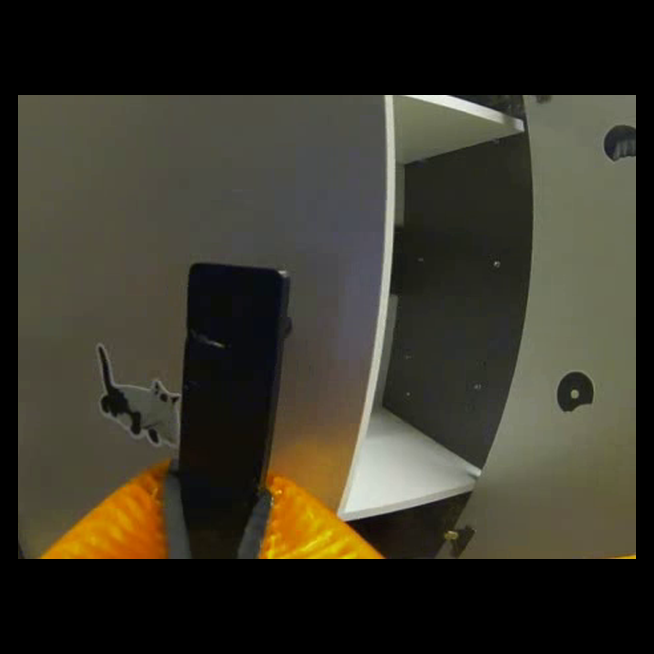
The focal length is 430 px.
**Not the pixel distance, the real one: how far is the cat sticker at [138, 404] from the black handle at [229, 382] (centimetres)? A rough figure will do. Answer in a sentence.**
distance from the cat sticker at [138, 404] to the black handle at [229, 382] is roughly 8 cm

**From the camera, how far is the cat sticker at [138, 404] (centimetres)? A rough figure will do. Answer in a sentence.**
The z-distance from the camera to the cat sticker at [138, 404] is 16 cm.

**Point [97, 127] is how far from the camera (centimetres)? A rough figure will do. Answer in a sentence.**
Looking through the camera, point [97, 127] is about 14 cm away.

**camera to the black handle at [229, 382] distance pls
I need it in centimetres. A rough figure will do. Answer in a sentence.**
The distance from the camera to the black handle at [229, 382] is 11 cm.

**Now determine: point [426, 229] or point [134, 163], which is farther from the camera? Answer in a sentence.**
In terms of distance to the camera, between point [426, 229] and point [134, 163] the larger belongs to point [426, 229].

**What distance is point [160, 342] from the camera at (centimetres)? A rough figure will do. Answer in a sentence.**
The distance from the camera to point [160, 342] is 15 cm.

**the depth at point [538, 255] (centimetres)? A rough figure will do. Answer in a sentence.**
By my estimate, point [538, 255] is 39 cm from the camera.

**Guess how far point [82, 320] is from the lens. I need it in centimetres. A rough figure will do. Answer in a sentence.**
From the lens, point [82, 320] is about 17 cm away.

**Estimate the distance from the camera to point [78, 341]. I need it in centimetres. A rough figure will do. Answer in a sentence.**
Measured from the camera, point [78, 341] is 17 cm away.

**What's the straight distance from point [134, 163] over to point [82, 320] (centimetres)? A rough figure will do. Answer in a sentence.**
Point [134, 163] and point [82, 320] are 8 cm apart.

